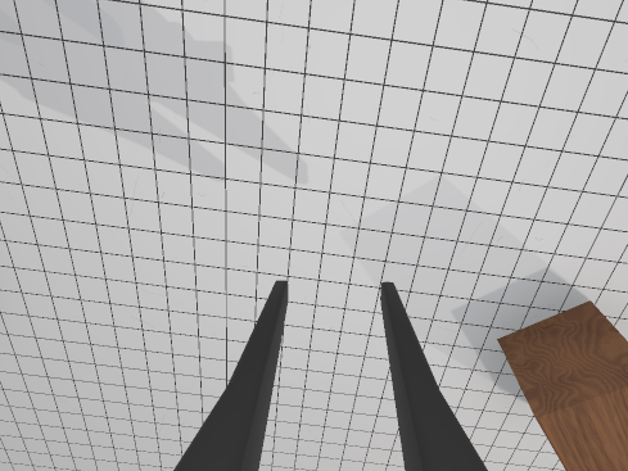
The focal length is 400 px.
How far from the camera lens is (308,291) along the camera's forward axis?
0.224 metres

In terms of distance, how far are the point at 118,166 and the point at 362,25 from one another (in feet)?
0.425

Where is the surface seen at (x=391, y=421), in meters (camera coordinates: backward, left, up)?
(-0.265, -0.053, -0.128)

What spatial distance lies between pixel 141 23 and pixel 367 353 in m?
0.201

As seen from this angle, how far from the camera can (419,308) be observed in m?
0.223

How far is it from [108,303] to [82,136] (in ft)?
0.317

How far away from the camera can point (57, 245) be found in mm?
224

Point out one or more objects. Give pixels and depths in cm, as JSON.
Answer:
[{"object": "block", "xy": [595, 399], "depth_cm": 16.9}]

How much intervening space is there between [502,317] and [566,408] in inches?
2.32

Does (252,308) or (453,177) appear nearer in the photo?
(453,177)

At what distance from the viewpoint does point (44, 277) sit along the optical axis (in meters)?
0.234

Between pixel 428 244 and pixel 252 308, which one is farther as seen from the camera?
pixel 252 308

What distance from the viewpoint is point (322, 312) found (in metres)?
0.229

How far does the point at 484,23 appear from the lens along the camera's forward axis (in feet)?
0.533

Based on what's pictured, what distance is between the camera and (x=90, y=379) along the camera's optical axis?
26.7 centimetres

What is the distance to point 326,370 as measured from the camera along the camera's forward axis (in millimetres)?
249

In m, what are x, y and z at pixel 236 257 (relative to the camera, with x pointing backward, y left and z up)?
(-0.218, 0.041, -0.013)
